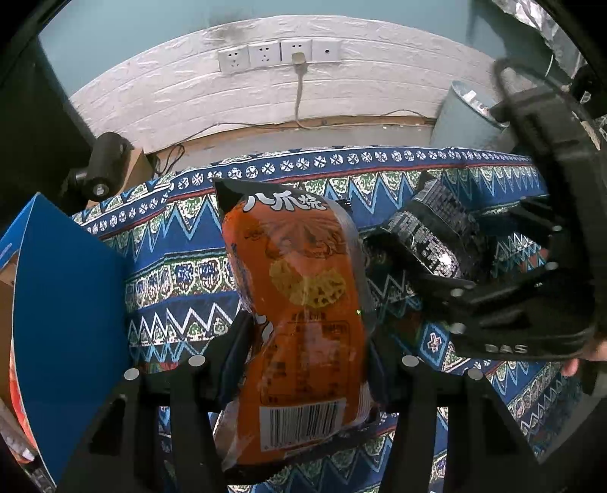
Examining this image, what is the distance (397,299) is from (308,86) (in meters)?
0.687

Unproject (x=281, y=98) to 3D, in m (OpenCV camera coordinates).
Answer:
(-0.064, -0.488, 0.605)

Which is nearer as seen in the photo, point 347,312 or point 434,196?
point 347,312

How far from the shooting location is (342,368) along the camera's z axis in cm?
8.3

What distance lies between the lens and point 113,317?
13.0 centimetres

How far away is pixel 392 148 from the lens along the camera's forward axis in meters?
0.188

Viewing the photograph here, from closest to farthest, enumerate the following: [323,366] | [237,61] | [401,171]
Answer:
1. [323,366]
2. [401,171]
3. [237,61]

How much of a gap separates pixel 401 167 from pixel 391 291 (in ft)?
0.361

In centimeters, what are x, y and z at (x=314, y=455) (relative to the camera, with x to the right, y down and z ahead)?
(0.8, 13.6, 11.5)

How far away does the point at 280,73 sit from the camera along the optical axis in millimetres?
517

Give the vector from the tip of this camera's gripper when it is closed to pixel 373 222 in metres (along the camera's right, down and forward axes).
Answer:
(0.057, -0.061, 0.049)

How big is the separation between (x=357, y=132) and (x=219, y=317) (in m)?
0.785

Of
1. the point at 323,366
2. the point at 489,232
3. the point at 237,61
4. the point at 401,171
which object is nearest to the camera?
the point at 323,366

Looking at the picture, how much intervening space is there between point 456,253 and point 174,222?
21.1cm

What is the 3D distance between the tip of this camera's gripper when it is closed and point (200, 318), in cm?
6.6

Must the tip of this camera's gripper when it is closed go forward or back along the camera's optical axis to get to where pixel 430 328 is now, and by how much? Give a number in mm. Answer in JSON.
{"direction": "forward", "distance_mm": 27}

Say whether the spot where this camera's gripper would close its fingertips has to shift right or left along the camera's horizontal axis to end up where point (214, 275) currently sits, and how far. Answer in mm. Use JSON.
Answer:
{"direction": "left", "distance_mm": 59}

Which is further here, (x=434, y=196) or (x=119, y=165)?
(x=119, y=165)

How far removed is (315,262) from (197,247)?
102mm

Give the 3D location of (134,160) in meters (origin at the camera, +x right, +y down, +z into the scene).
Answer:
(-0.548, -0.312, 0.566)

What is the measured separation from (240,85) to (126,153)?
1.426ft

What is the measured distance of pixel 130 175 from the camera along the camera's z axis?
543mm

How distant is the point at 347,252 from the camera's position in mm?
97

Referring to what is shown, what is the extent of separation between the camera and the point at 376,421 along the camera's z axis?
129mm

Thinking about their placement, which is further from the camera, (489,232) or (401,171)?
(401,171)

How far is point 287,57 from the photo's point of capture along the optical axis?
0.468 meters

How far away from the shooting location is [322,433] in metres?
0.077
